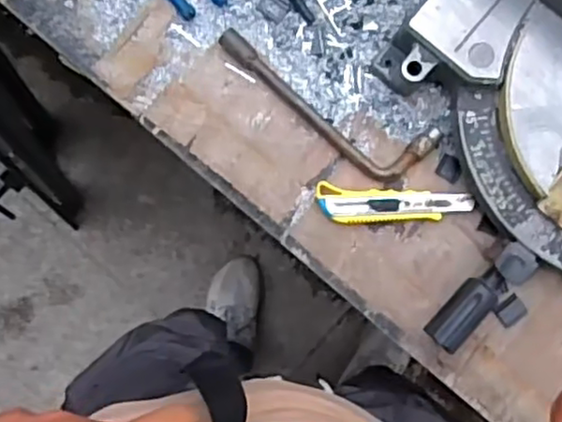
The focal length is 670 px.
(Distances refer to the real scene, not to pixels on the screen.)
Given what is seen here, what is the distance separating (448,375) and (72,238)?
949mm

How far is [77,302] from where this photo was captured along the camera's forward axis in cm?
141.9

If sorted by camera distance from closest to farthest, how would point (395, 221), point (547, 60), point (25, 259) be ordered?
point (547, 60)
point (395, 221)
point (25, 259)

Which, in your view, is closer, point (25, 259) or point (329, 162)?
point (329, 162)

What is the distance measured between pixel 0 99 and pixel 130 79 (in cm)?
43.1

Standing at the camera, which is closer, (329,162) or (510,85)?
(510,85)

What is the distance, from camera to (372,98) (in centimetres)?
73.9

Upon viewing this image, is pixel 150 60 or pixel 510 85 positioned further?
pixel 150 60

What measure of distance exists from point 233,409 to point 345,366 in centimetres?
98.4

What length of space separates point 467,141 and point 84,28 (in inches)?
17.04

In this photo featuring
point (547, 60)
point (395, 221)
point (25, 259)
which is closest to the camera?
point (547, 60)

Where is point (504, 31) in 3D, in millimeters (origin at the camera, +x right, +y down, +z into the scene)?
(223, -179, 663)

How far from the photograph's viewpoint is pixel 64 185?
136.5 cm

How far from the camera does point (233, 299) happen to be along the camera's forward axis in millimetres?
1354

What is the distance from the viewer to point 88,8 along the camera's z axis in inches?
29.46

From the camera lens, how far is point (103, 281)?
1.436 meters

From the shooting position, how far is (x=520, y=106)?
0.656 m

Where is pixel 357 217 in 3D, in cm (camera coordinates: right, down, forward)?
(8.3, 0.6, 72.2)

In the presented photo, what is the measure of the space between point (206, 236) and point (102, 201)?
0.768 feet

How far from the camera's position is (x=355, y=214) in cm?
72.1

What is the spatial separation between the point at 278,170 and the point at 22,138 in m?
0.625

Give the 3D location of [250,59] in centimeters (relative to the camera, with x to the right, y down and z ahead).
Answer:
(-3.3, -16.6, 73.1)

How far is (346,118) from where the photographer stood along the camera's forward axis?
0.739 m
